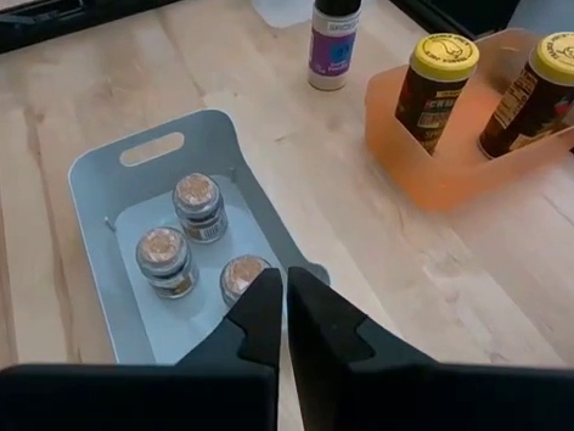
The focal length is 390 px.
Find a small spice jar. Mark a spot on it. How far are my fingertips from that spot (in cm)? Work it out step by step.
Where the fingertips would meet: pixel (282, 280), depth ≈ 10.9 cm
Small spice jar: pixel (197, 199), depth ≈ 30.6 cm
Ahead = object depth − fingertip depth = 30.6 − 10.9 = 19.7 cm
Right of the fingertips ≈ -4.7 cm
Down from the fingertips ≈ -3.0 cm
Total distance = √(ahead² + right² + down²) = √(19.7² + (-4.7)² + (-3.0)²) = 20.5 cm
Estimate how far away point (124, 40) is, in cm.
52.7
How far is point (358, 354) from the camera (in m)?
0.06
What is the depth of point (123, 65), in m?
0.50
